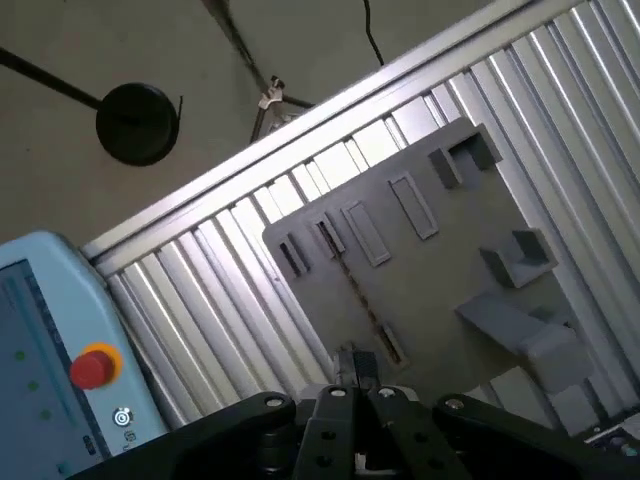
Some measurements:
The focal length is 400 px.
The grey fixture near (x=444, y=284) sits 343mm from the camera.
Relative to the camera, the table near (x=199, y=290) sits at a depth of 357mm.
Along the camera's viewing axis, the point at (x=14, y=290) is 329mm out.
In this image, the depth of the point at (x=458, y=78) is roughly 340mm.
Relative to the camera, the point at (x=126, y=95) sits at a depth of 1090mm.
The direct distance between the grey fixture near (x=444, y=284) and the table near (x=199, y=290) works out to 218mm.
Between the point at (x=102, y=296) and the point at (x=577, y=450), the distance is 341mm.
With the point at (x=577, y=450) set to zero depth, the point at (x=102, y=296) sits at 240mm.
